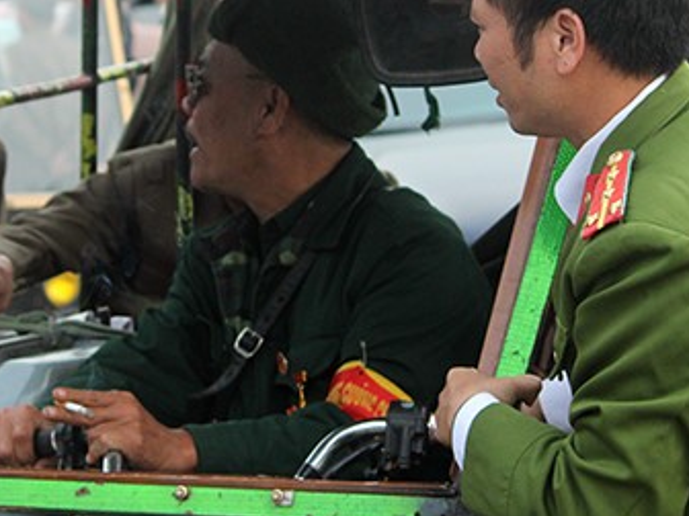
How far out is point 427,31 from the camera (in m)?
4.08

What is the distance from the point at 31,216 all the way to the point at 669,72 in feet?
8.06

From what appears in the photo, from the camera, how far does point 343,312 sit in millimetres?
3724

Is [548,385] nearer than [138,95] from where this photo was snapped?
Yes

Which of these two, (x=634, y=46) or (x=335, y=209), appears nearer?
(x=634, y=46)

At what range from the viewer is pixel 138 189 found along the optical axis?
5148mm

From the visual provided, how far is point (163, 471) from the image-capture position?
338 centimetres

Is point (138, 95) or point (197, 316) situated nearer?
point (197, 316)

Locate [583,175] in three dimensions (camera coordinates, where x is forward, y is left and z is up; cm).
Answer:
(292, -30, 10)

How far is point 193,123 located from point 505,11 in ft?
4.57

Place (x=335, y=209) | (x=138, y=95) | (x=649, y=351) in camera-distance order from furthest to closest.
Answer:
1. (x=138, y=95)
2. (x=335, y=209)
3. (x=649, y=351)

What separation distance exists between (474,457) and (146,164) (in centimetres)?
243

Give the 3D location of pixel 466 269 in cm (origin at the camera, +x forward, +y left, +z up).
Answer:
(378, -20, -2)

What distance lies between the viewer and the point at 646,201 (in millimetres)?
2701

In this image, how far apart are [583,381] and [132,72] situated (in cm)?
327

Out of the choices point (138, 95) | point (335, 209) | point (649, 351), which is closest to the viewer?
point (649, 351)

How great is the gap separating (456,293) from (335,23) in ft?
2.18

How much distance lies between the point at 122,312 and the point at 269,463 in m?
1.56

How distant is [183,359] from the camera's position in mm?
4048

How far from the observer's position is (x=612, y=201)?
2.74 meters

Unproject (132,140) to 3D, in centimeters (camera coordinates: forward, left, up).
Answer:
(587, 54, 30)

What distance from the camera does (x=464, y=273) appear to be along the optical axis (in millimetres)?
3761

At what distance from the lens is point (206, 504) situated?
3.03 m
